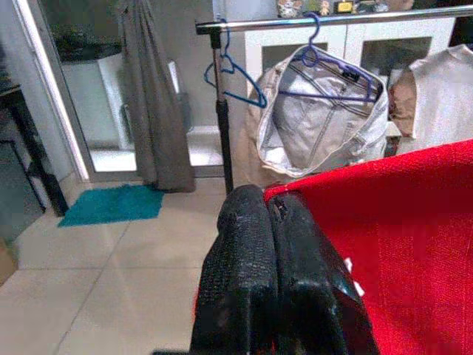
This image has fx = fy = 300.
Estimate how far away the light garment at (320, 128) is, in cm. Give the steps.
Real size ≈ 33.1 cm
Edge pixels: (249, 108), (384, 147)
Apparent size = sqrt((384 - 249)^2 + (147 - 108)^2) = 141 px
Depth = focal length * real size / apparent size = 300 * 33.1 / 141 = 70.4 cm
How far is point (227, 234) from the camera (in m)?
0.069
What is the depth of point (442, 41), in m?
0.972
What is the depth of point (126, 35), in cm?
119.1
